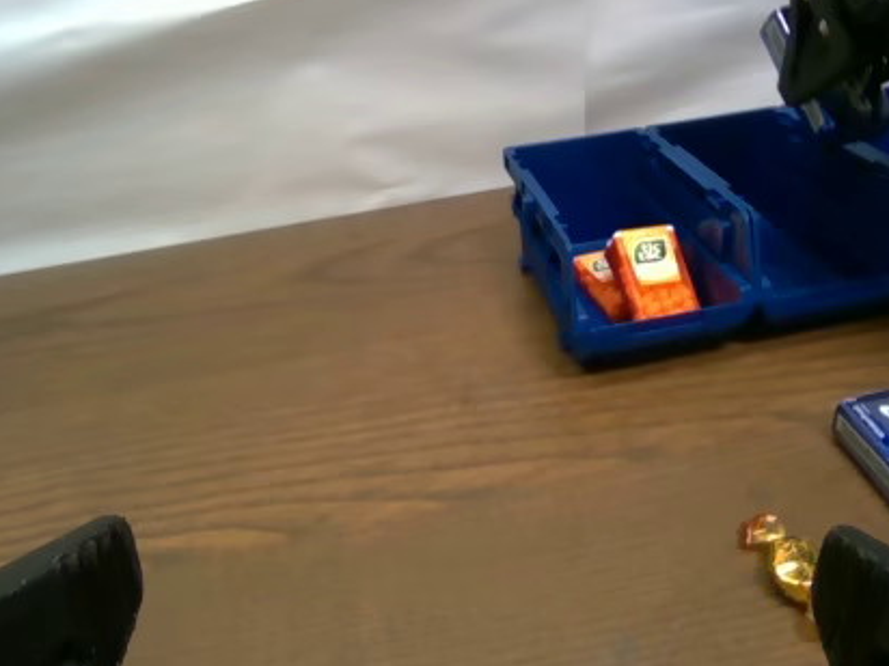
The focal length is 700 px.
Tell me how wide the orange box at (641, 251) is. A rough figure will do.
approximately 37 millimetres
Can you estimate how long the orange box at (641, 251) is? A rough figure will do.
approximately 53 millimetres
What's the depth of the gold candy at (790, 555) in this frame? A rough figure will do.
approximately 268 millimetres
